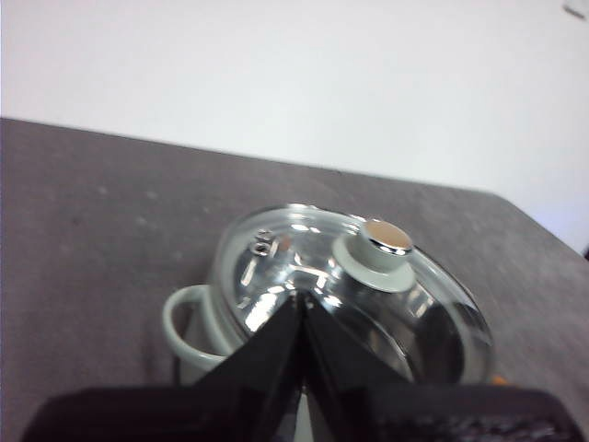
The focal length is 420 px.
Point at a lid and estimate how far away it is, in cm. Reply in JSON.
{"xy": [385, 290], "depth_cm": 31.0}
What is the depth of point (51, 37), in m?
0.636
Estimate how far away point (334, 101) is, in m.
0.868
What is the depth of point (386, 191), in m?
0.945
